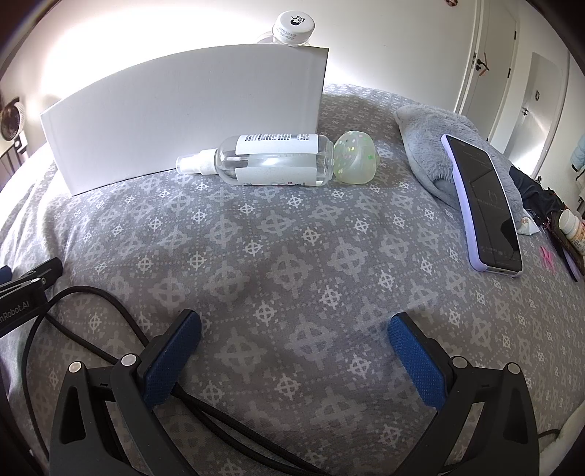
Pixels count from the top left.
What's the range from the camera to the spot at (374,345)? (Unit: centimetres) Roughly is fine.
roughly 11 cm
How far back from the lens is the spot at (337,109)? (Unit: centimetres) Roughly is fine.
roughly 33 cm
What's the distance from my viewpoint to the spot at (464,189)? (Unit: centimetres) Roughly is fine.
roughly 17 cm
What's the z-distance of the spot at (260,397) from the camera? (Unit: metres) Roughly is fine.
roughly 0.09 m
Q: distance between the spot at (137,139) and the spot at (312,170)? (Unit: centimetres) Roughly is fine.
roughly 17 cm
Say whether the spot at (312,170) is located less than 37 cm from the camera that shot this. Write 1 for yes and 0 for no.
1
